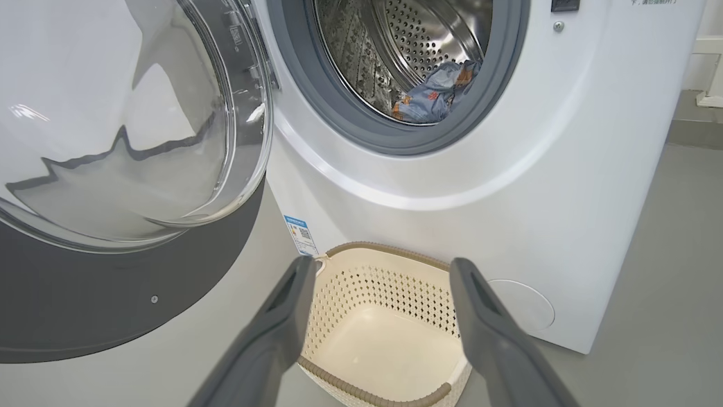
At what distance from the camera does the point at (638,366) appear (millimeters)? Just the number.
426
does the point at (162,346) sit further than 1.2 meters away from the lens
no
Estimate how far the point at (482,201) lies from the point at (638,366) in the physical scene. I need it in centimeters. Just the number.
31.5
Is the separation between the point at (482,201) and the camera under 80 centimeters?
yes
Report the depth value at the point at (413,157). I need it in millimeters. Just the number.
450
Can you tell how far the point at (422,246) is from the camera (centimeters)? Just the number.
50.6
